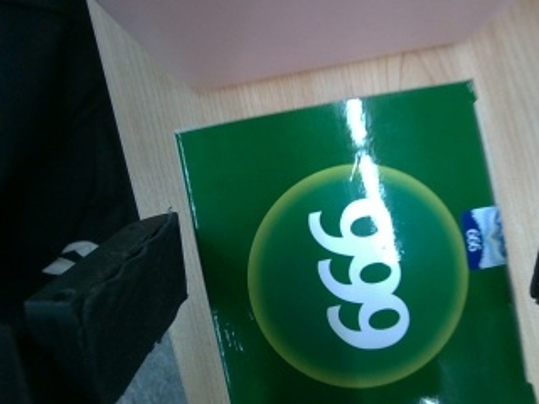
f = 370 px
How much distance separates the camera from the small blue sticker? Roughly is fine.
4 inches
